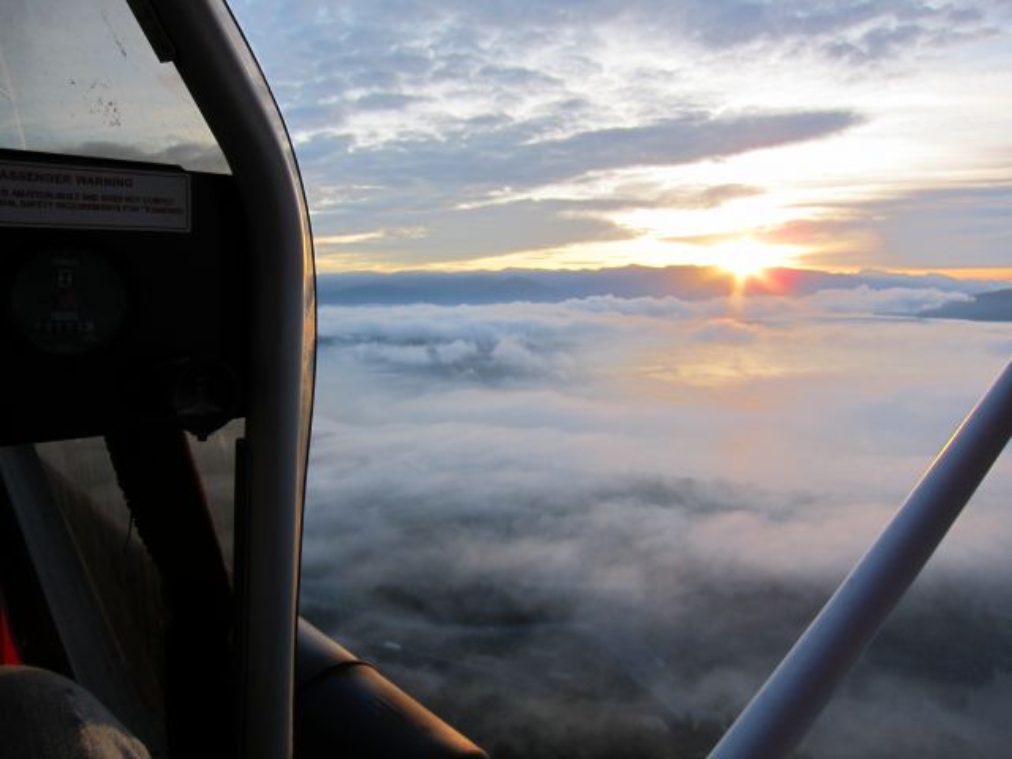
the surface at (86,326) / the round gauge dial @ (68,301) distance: 0.9 inches.
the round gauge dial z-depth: 32.4 inches.
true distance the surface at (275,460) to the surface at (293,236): 6.4 inches.
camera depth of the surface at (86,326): 33.0 inches.
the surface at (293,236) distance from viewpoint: 34.1 inches.
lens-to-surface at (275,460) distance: 34.8 inches.
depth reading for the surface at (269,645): 35.3 inches.
